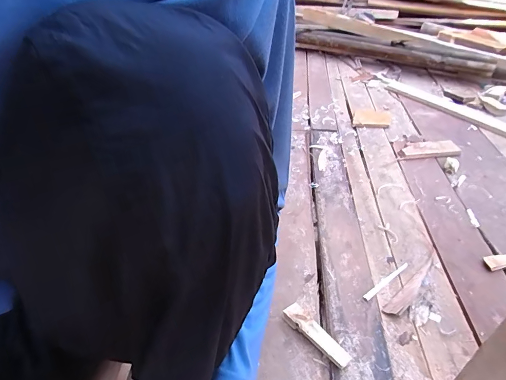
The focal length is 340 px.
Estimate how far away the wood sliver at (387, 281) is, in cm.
61.9
